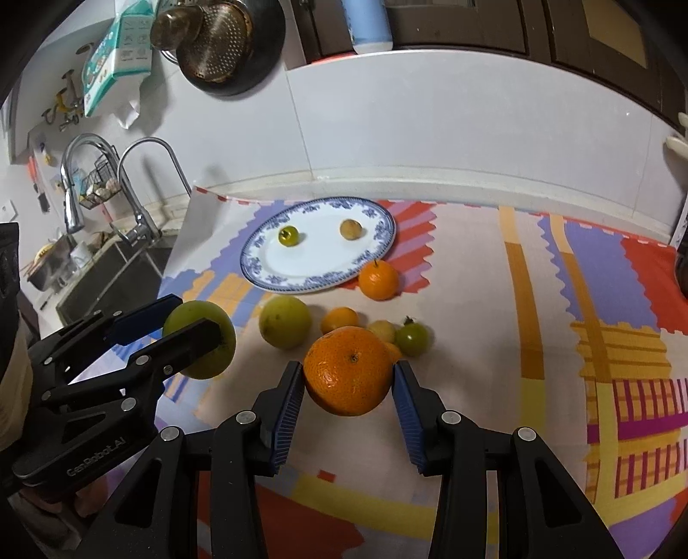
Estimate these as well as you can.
Question: So between the mandarin and the green tomato at pixel (413, 337), which one is the smaller item in reality?
Answer: the green tomato

Question: The green tomato at pixel (413, 337) needs to end up where the mandarin at pixel (378, 279) is; how far left/right, up/down and forward/back should it go by the camera's axes?
Answer: left: 2.3cm; up: 4.9cm; forward: 4.5cm

